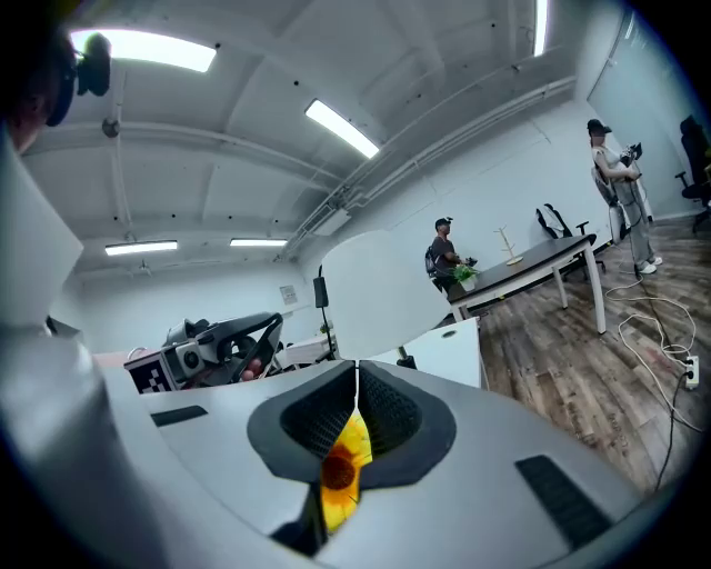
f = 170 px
The depth gap between the point at column 510, row 229 and the farther point at column 304, row 321 is 2.8 metres.
From where the picture was taken, the point at column 312, row 132 is about 2.1 metres away.
The estimated depth of the point at column 330, row 235 from the camera is 4.6 metres.
The camera depth at the point at column 462, row 166 is 2.4 metres.
The point at column 462, row 279 is at a depth of 1.2 metres.
The point at column 449, row 370 sits 0.4 metres from the camera.
The real-world distance between the point at column 312, row 132 and the point at column 510, row 229 is approximately 3.6 metres.
